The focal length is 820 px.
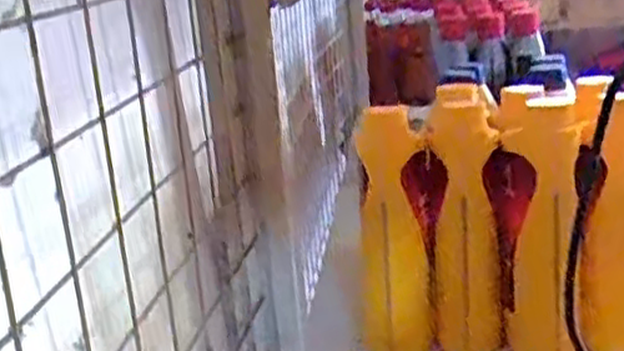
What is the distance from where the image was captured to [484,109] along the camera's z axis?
74.6cm

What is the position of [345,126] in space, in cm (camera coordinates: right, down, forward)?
(6.8, -10.1, 169.9)

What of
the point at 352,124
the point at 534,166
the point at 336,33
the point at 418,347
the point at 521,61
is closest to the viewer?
the point at 534,166

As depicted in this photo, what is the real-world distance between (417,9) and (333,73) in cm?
34.7

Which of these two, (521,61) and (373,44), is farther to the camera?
(373,44)

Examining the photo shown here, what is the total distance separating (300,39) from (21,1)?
2.950 feet

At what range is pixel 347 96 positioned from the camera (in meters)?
1.675

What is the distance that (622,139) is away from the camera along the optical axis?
741 millimetres

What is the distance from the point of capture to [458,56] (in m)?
1.251

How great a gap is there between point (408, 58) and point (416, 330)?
3.778 feet

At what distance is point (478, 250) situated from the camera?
76.9 cm

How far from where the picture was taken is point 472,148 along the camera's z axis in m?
0.746

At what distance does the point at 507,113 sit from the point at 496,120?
15mm

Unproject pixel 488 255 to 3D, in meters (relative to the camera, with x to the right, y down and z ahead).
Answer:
(0.165, 0.075, 0.771)

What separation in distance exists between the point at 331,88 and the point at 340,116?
0.317 feet

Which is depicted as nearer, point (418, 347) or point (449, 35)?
point (418, 347)

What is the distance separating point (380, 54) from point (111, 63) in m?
1.317

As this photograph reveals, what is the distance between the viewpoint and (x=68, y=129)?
0.448 metres

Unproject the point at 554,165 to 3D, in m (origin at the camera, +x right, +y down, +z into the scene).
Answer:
(0.220, -0.009, 0.751)

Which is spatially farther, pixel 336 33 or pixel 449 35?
pixel 336 33

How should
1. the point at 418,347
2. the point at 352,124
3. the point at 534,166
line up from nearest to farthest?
the point at 534,166, the point at 418,347, the point at 352,124

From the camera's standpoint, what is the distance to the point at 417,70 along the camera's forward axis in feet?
6.314

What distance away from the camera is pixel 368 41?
1743mm
